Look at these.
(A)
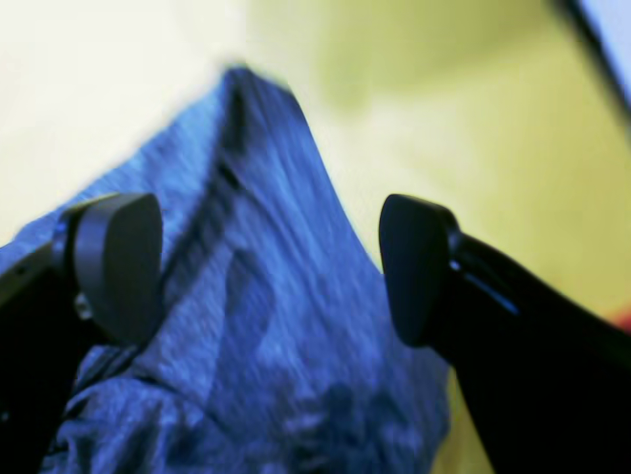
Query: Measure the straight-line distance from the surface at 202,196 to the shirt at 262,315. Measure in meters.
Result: 0.060 meters.
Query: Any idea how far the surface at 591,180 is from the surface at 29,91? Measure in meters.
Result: 0.270 meters.
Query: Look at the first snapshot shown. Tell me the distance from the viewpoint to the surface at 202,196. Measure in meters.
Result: 0.161 meters.
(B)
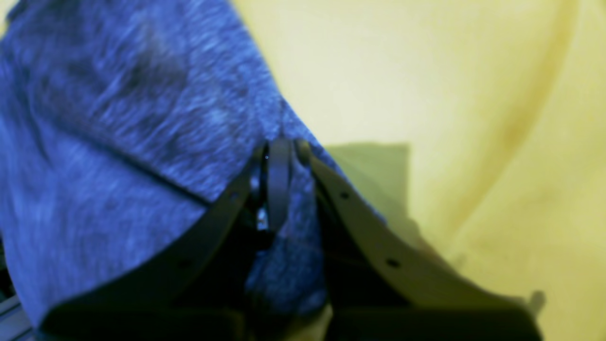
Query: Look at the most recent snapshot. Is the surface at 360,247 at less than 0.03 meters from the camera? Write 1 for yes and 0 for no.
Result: 0
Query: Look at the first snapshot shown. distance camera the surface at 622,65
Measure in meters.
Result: 0.163 meters.
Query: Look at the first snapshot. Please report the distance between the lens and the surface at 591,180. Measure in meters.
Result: 0.161 meters.
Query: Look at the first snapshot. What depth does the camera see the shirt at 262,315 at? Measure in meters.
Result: 0.161 meters.
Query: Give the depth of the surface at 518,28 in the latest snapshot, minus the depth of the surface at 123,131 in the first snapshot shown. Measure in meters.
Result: -0.080 meters.
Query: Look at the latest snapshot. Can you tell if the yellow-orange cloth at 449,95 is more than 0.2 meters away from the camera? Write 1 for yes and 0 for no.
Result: 0
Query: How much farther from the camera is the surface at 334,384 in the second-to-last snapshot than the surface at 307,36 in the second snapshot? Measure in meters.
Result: 0.042 meters.
